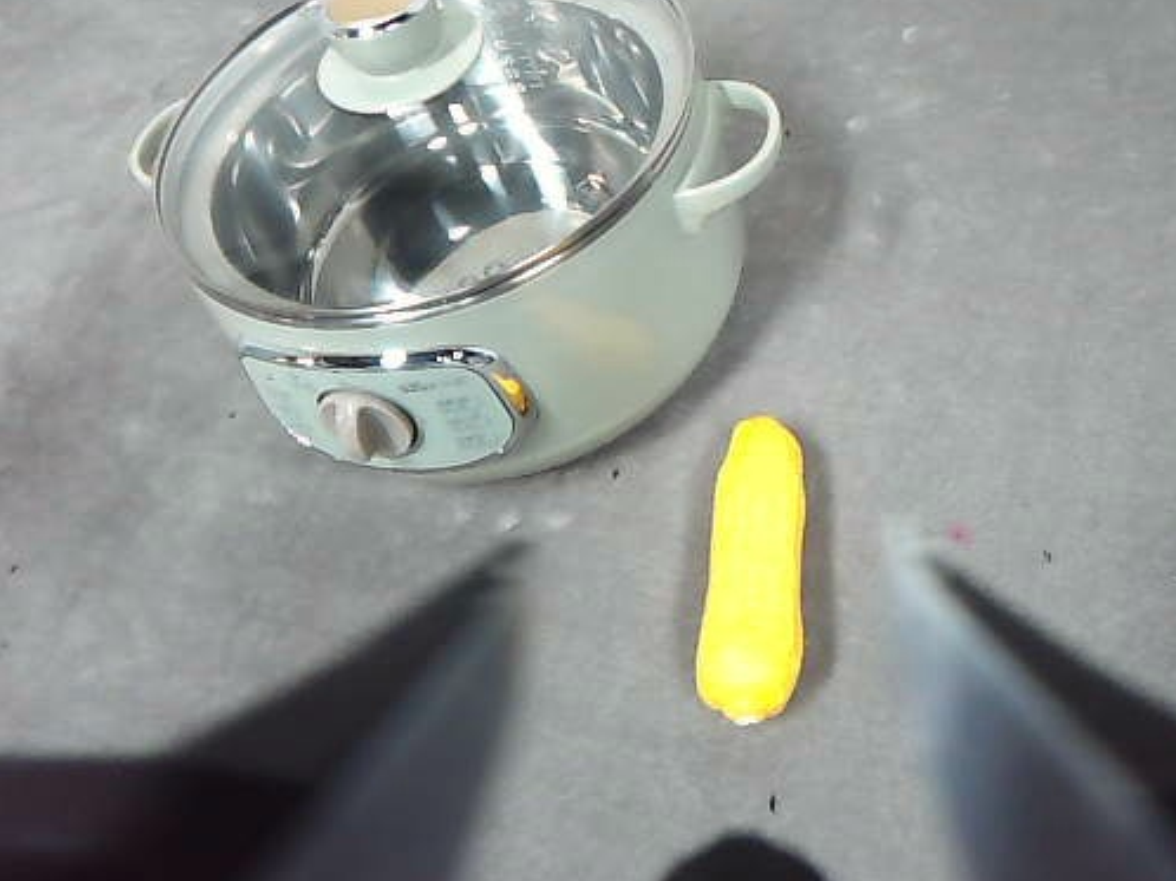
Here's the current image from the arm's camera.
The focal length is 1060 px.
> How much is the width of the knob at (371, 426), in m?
About 0.038 meters
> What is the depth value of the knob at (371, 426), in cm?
About 42.0 centimeters
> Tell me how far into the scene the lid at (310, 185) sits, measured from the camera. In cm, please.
About 53.3 centimeters
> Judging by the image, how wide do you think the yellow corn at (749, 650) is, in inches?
About 1.4 inches
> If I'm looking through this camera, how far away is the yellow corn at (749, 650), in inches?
About 15.5 inches
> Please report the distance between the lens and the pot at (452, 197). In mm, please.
About 573 millimeters
